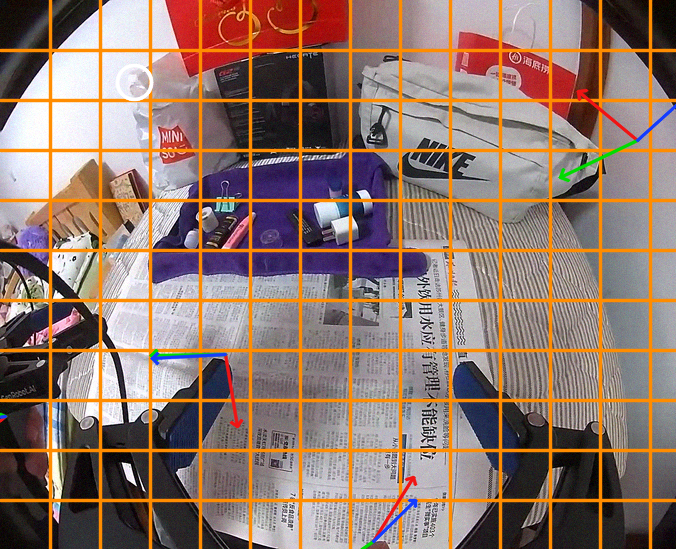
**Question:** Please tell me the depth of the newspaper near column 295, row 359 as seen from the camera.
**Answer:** Roughly 25.9 cm.

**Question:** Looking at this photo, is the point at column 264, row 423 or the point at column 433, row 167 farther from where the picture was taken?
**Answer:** The point at column 433, row 167 is the farther one.

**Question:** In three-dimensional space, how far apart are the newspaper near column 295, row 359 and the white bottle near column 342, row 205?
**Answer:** I'd say 20.2 cm.

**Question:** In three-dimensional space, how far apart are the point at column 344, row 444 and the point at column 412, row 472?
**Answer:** 7.0 cm or so.

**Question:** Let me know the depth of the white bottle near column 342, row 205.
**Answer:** Approximately 33.0 cm.

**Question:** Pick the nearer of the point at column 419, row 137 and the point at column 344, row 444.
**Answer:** The point at column 344, row 444, I think.

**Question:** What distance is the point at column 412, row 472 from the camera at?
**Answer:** About 18.7 cm.

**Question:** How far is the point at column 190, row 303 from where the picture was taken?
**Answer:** That's 30.9 cm.

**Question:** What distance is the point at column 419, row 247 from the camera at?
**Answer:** Roughly 32.3 cm.

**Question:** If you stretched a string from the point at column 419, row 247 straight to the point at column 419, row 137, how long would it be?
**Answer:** Just about 16.9 cm.

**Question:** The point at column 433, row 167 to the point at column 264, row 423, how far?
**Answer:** Roughly 39.7 cm.

